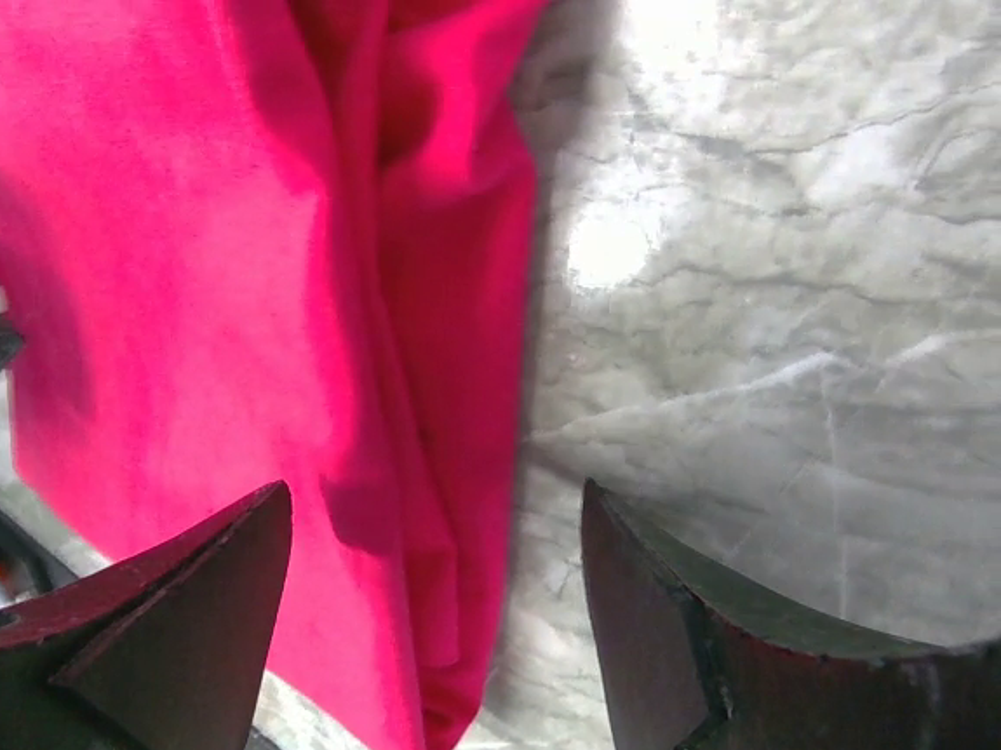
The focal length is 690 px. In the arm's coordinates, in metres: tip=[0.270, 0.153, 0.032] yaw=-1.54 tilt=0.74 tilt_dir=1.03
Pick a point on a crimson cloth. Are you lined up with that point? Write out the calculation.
Crimson cloth: pixel (248, 213)
Spot straight below the gripper: (433, 498)
Gap right in the picture ~ -0.028 m
Gap up in the picture ~ 0.061 m
Picture right, in the arm's axes = (cos(yaw), sin(yaw)) = (cos(-1.54), sin(-1.54)) = (0.031, -1.000)
Picture up, in the arm's axes = (-sin(yaw), cos(yaw)) = (1.000, 0.031)
Move = gap right * picture right + gap up * picture up = -0.028 * (0.031, -1.000) + 0.061 * (1.000, 0.031) = (0.060, 0.030) m
Goal = tip + move = (0.270, 0.153) + (0.060, 0.030) = (0.330, 0.183) m
Length of the move = sqrt(0.060**2 + 0.030**2) = 0.067 m
Lined up (within 0.02 m)? 0.067 >= 0.02, so no
